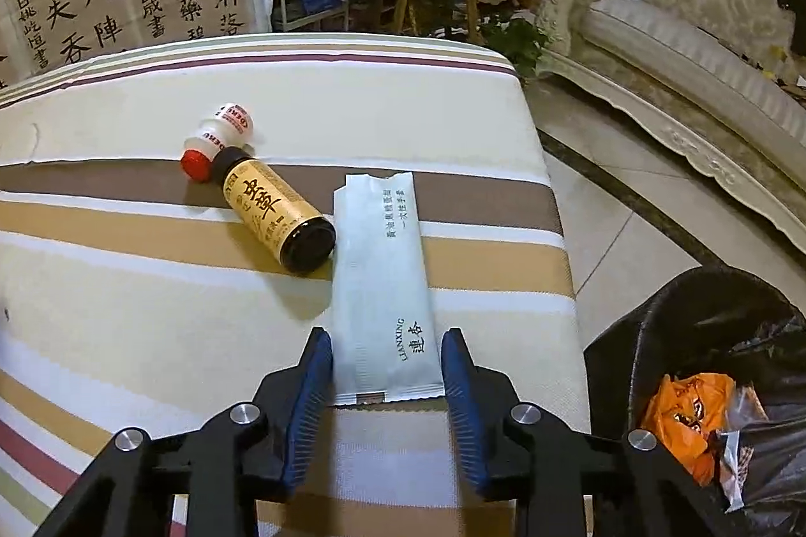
[request] To push the pale paper packet at x=381, y=314 closer to the black cap at x=232, y=155, which way in the camera image should the gripper shove it, right or left?
[reply] Left.
[request] With zero at the image's left edge, would a horizontal ruler reading at the pale paper packet at x=381, y=314 exceed one at the black cap at x=232, y=155?
[reply] Yes.
